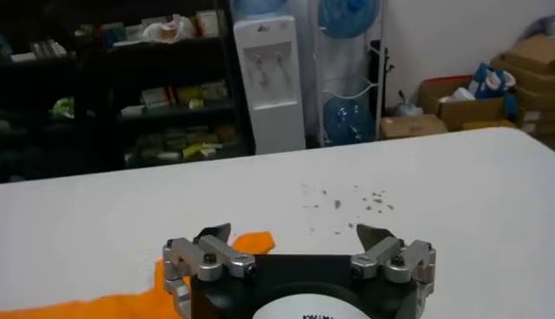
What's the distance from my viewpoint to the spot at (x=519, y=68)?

1.62 metres

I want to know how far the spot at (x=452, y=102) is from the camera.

1.60 metres

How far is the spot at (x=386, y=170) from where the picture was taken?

0.45 metres

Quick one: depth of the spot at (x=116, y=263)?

0.36 metres

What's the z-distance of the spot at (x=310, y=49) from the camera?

1.63 metres

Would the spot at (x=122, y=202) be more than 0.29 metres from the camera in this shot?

yes

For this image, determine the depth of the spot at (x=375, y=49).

1.56 metres

